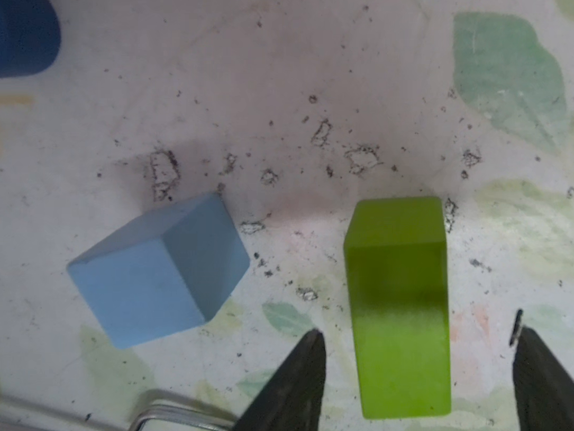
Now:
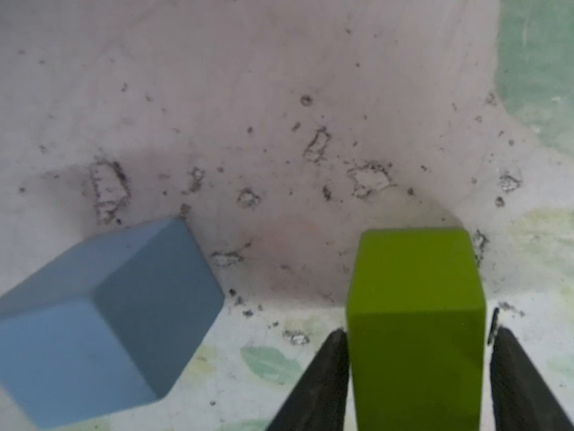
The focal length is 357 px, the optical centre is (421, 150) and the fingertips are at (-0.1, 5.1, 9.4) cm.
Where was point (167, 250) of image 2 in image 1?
[209, 216]
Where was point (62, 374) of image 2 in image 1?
[137, 300]
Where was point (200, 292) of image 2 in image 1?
[232, 251]
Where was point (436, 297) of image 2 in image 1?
[410, 237]
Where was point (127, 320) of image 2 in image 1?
[184, 259]
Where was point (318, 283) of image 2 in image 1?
[324, 246]
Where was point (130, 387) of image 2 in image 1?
[184, 310]
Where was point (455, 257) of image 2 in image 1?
[429, 214]
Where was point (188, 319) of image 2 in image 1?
[224, 269]
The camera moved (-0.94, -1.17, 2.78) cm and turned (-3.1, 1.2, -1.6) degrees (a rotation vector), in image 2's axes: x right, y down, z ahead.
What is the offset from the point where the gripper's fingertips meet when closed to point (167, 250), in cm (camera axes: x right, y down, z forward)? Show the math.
In image 1: (209, 216)
Lens distortion: small
With the camera's turn undone = (209, 216) rotated by (3.1, -1.2, 1.6) degrees = (199, 191)
Disparity in y = 191 - 250 = -59 px
Pixels from centre = 191 - 150 = 41 px
Depth = (focal length * move down - pixels from centre * move ahead) / disparity = (357 * (-1.17) - 41 * 2.78) / (-59) = (-417.69 - 113.98) / (-59) = -531.67 / (-59) = 9.0 cm
Right of the camera = (x - centre x) * depth / focal length = (167 - 421) * 9.0 / 357 = -6.4 cm
Down from the camera = (y - centre y) * depth / focal length = (250 - 150) * 9.0 / 357 = 2.5 cm
Offset = (right, down, depth) - fingertips = (-6.4, 2.5, 9.0) - (-0.1, 5.1, 9.4) = (-6.3, -2.6, -0.4) cm
Between the fingers? no
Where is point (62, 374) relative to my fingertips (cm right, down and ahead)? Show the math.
In image 1: (137, 300)
Lens distortion: small
With the camera's turn undone = (137, 300) rotated by (3.1, -1.2, 1.6) degrees = (127, 272)
Disparity in y = 272 - 374 = -102 px
Pixels from centre = 272 - 150 = 122 px
Depth = (focal length * move down - pixels from centre * move ahead) / disparity = (357 * (-1.17) - 122 * 2.78) / (-102) = (-417.69 - 339.16) / (-102) = -756.85 / (-102) = 7.4 cm
Right of the camera: about -7.5 cm
Down from the camera: about 4.4 cm
Offset = (right, down, depth) - fingertips = (-7.5, 4.4, 7.4) - (-0.1, 5.1, 9.4) = (-7.4, -0.7, -2.0) cm
Between the fingers? no
